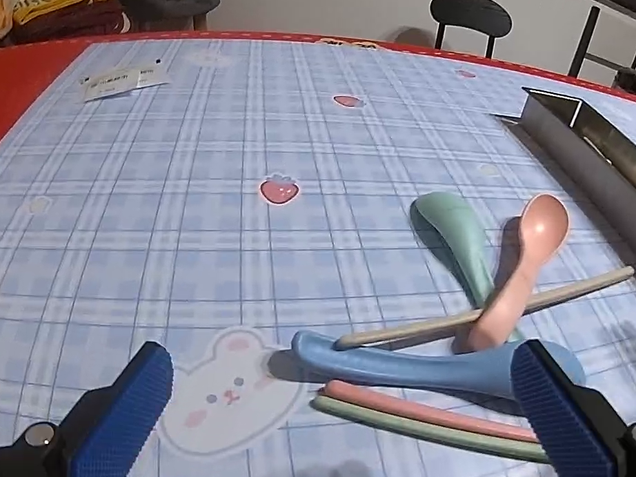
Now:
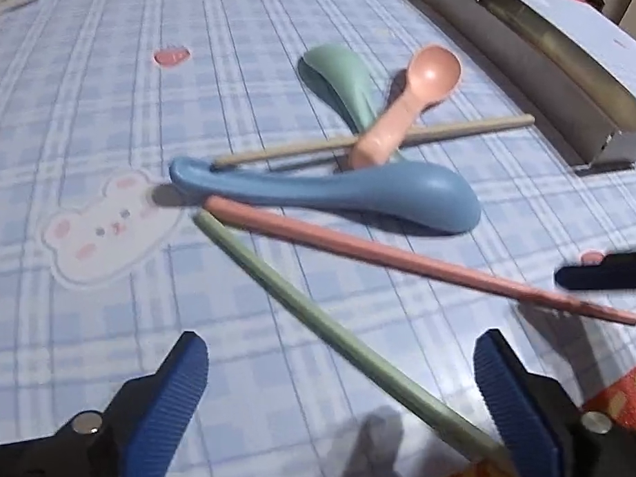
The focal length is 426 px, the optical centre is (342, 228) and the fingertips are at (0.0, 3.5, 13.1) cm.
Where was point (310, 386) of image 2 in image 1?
out of view
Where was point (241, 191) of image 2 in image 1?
[363, 372]
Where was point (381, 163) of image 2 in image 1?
[501, 343]
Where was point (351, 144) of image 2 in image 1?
[472, 321]
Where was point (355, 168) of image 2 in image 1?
[476, 348]
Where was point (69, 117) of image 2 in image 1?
[170, 251]
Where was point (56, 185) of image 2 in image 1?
[160, 334]
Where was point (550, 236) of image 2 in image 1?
out of view
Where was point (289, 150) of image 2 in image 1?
[411, 329]
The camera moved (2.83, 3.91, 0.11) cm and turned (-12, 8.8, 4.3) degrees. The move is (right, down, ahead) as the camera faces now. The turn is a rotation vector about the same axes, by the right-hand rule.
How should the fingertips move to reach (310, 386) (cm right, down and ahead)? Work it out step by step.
Match in image 1: out of view, so can't triangulate
Estimated depth ~ 14.0 cm
Right of the camera ~ -1.1 cm
Down from the camera ~ 5.4 cm
From the fingertips = (right, down, depth) - fingertips = (-1.1, 5.4, 14.0) - (0.0, 3.5, 13.1) = (-1.1, 1.9, 0.9) cm
Would closing now pinch that exact spot? no
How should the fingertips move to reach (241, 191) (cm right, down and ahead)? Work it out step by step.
Match in image 1: (363, 372)
Lens distortion: small
Corrected for the turn = (363, 372) rotated by (12, -8.8, -4.3) degrees = (305, 279)
Disparity in y = 279 - 191 = 88 px
Pixels from centre = 279 - 228 = 51 px
Depth = (focal length * move down - pixels from centre * move ahead) / disparity = (426 * 3.91 - 51 * 0.11) / 88 = (1665.66 - 5.61) / 88 = 1660.05 / 88 = 18.9 cm
Right of the camera = (x - centre x) * depth / focal length = (241 - 342) * 18.9 / 426 = -4.5 cm
Down from the camera = (y - centre y) * depth / focal length = (191 - 228) * 18.9 / 426 = -1.6 cm
From the fingertips = (right, down, depth) - fingertips = (-4.5, -1.6, 18.9) - (0.0, 3.5, 13.1) = (-4.5, -5.1, 5.8) cm
Would closing now pinch that exact spot? no
